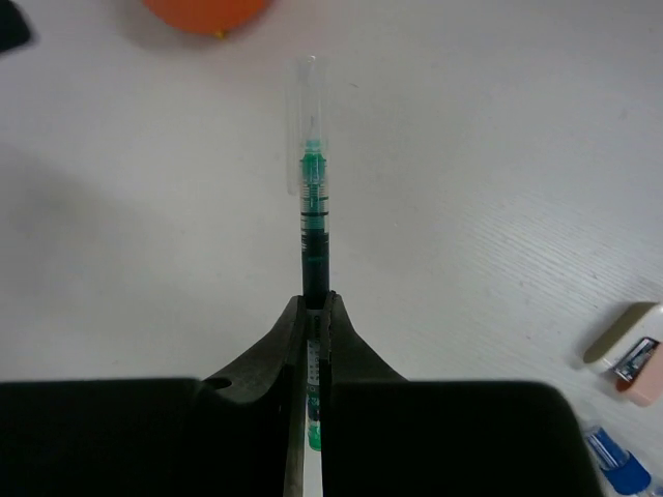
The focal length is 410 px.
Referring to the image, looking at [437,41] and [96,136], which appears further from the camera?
[96,136]

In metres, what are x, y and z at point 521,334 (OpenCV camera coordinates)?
(0.135, 0.060, 0.292)

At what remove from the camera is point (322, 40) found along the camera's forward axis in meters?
0.35

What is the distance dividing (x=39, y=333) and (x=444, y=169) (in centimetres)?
38.3

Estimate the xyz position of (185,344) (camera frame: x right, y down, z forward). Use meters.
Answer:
(-0.123, 0.077, 0.340)

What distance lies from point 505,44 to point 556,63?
0.04 meters

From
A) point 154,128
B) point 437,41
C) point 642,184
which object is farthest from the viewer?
point 154,128

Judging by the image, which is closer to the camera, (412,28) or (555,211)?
(555,211)

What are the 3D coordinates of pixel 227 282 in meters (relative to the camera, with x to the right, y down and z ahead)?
(-0.088, 0.025, 0.339)

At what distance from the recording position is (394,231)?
0.32 m

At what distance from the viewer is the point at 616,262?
285 mm

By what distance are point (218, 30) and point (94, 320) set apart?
277 millimetres

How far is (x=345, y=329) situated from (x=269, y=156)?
0.26m

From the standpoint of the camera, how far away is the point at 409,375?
11.96 inches

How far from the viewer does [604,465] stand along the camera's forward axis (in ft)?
0.85

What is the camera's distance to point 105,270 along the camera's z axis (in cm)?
36.2

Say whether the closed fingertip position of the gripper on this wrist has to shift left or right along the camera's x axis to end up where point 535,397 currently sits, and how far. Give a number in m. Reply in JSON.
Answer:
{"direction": "right", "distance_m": 0.022}

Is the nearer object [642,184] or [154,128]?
[642,184]

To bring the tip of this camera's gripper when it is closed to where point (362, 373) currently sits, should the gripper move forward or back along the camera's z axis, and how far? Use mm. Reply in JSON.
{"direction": "back", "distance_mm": 70}

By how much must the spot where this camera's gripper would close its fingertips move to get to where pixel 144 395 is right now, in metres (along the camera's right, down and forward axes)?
(-0.010, -0.007, -0.116)

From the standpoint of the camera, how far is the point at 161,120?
36.8 centimetres

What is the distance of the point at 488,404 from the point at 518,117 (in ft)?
1.07

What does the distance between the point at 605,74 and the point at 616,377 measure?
0.720 feet

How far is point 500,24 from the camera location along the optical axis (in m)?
0.32

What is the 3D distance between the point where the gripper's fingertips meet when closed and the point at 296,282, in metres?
0.18

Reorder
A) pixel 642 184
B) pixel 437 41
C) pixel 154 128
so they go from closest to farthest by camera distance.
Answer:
pixel 642 184 < pixel 437 41 < pixel 154 128

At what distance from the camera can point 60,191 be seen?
1.248ft
